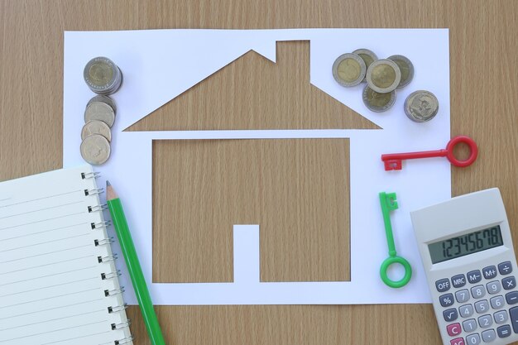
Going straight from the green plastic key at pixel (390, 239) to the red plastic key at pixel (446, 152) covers 8 cm.
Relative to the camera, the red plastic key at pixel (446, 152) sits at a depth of 54 cm.
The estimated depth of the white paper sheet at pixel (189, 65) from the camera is 55 cm.
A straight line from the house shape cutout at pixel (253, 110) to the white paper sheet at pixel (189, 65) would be 6 cm long.
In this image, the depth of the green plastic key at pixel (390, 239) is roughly 54 cm.
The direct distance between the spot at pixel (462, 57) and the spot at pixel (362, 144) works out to 10 cm.
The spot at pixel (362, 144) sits 55 cm from the camera.
